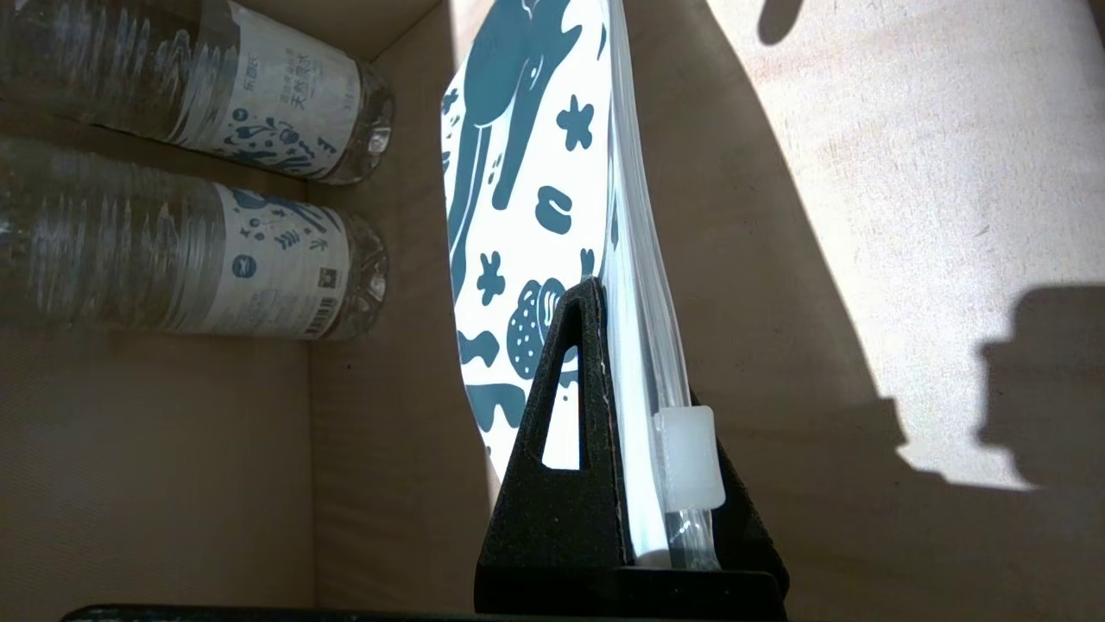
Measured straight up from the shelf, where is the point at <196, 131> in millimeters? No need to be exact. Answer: 87
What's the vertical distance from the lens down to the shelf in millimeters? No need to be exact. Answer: 168
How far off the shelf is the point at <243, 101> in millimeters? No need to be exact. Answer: 75
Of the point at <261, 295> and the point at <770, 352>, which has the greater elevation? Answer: point at <261, 295>
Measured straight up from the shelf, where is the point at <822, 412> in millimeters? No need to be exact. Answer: 0
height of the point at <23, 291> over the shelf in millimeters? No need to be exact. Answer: 139
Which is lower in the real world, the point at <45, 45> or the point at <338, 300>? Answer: point at <338, 300>
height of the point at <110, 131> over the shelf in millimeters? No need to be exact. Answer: 113
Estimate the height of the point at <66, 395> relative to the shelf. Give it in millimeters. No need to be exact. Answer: 115
